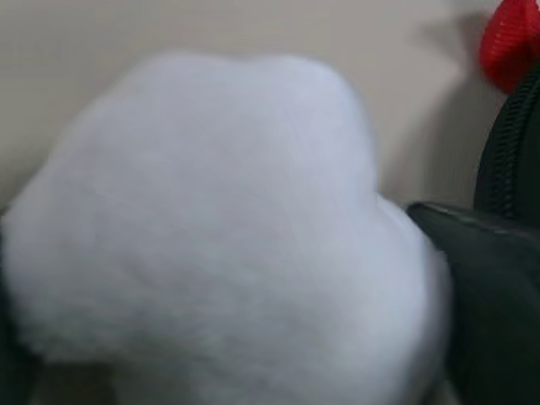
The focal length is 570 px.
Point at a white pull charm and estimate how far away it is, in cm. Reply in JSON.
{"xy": [217, 257], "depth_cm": 6.7}
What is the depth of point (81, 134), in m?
0.074
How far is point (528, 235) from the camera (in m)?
0.079
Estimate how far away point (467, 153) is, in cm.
13.1
